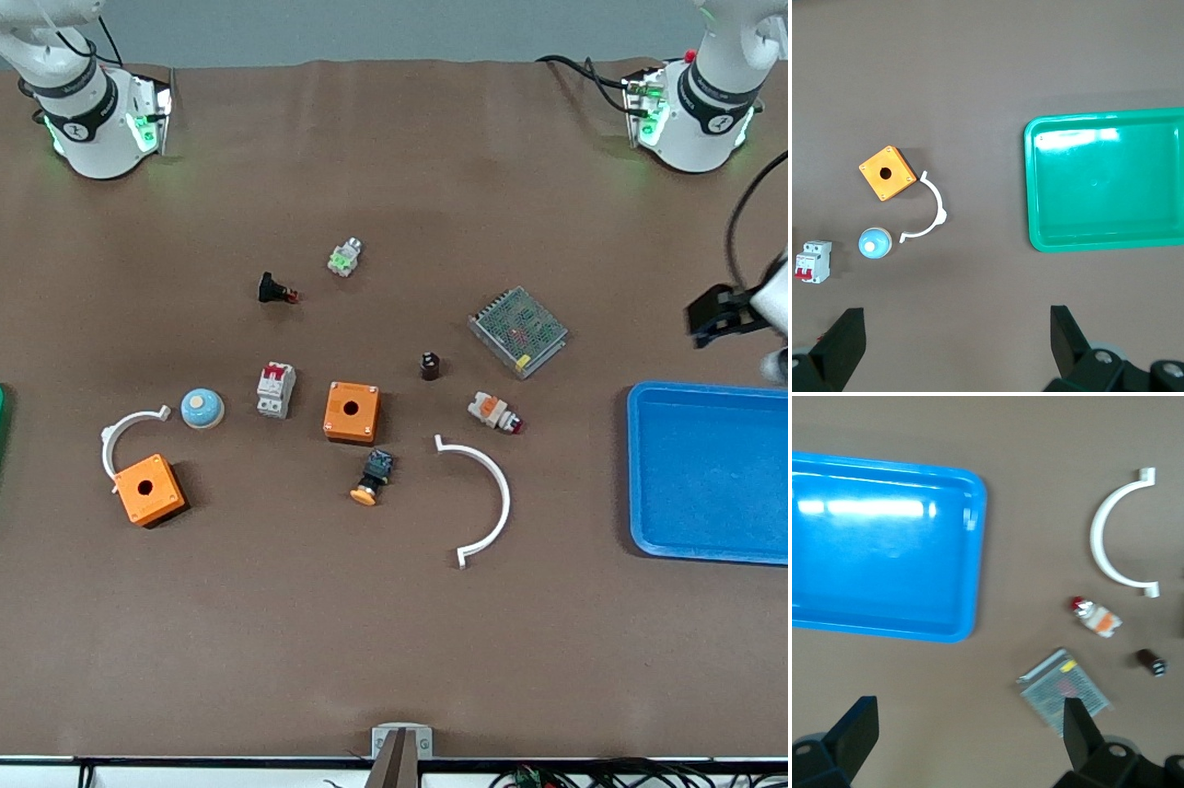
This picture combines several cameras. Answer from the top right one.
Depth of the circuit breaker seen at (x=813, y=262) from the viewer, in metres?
about 0.592 m

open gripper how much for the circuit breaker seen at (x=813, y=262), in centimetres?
about 6.4 cm

